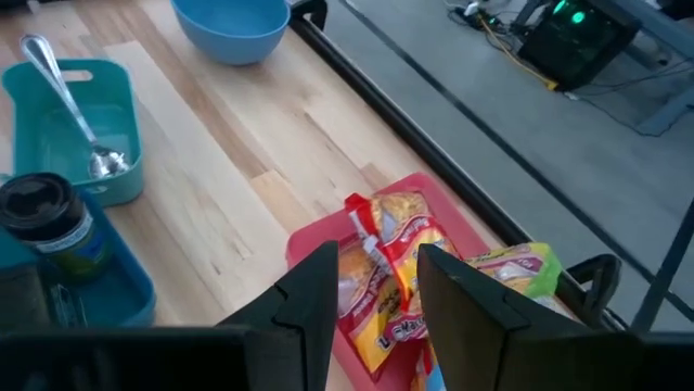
Input: If the hand sits mid-frame, which side of it, right or left, has less room to spare because of the black-lidded jar?
Output: Left.
Input: If someone looks at this photo as it is, which side, left or right, should they search for the black-lidded jar?
Output: Left.
